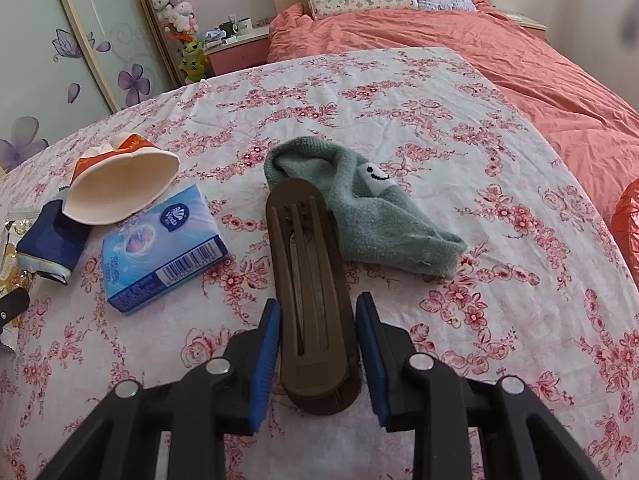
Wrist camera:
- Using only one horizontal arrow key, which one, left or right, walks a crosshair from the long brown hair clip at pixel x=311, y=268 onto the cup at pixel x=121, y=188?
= left
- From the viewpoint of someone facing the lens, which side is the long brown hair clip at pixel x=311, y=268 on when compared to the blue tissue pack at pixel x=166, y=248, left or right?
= left
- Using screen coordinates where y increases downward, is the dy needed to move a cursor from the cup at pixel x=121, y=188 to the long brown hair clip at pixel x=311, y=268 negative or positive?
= positive
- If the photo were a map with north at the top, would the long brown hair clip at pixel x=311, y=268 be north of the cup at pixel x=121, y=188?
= no
